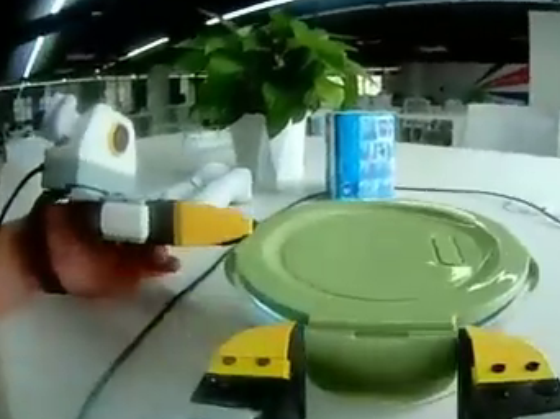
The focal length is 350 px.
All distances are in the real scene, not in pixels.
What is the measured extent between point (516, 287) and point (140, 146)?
53.97 inches

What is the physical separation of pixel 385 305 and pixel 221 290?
19.8cm

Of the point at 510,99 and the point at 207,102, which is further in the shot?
the point at 510,99

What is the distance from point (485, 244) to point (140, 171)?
824 mm

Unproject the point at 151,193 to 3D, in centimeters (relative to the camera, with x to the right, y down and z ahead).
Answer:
(-24.1, -2.1, 61.4)

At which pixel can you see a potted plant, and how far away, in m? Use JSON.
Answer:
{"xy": [272, 82], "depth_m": 0.549}

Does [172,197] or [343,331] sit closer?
[343,331]

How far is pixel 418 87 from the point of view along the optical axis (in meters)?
5.10

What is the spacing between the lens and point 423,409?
0.500ft

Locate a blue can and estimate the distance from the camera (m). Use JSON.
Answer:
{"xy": [362, 156], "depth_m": 0.487}

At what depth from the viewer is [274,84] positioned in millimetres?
550

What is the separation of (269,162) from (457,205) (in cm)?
34.6

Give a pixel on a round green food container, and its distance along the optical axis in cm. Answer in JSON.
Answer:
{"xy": [382, 303], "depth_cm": 12.8}

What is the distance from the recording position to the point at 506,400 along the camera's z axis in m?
0.06

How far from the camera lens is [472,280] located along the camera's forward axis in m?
0.13

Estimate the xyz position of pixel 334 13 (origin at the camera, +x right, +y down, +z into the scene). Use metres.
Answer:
(0.702, -3.034, 4.762)

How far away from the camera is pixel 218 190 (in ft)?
1.58

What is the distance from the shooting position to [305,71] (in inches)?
21.54

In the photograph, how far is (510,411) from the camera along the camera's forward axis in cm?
5.6

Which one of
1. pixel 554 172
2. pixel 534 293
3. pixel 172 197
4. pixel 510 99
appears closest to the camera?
pixel 534 293
